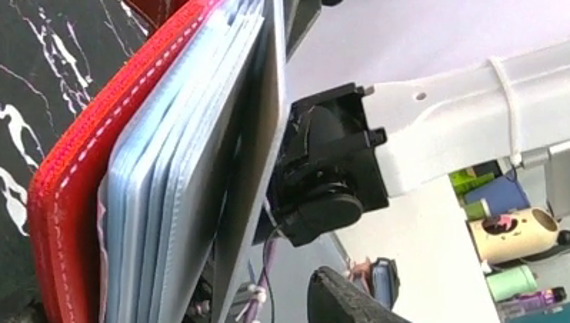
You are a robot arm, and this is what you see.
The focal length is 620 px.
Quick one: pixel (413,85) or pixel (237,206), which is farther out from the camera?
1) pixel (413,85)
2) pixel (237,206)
1
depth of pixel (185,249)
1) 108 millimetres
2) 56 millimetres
1
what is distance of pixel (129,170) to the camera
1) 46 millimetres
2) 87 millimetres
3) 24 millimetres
2
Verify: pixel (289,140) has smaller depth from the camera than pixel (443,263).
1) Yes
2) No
1
